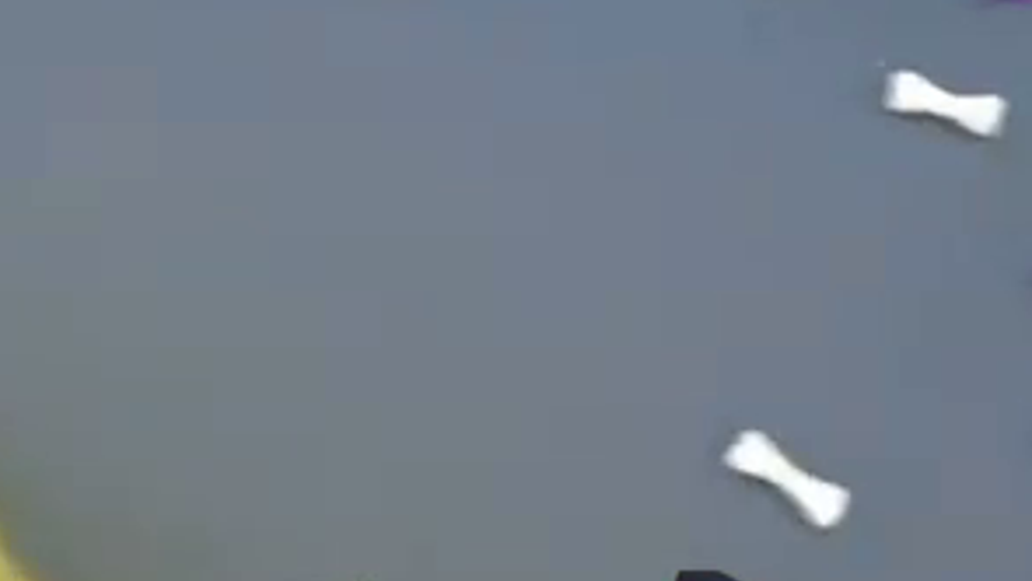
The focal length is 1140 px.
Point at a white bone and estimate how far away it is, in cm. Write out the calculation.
Position in the image: (757, 463)
Edge pixels: (733, 441), (840, 514)
Apparent size = √((840 − 733)² + (514 − 441)²) = 130 px
Real size ≈ 2.6 cm
Distance from the camera = focal length × real size ÷ apparent size = 1140 × 2.6 ÷ 130 = 22.8 cm
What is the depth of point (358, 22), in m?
0.27
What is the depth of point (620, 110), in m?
0.26
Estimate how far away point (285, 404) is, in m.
0.24
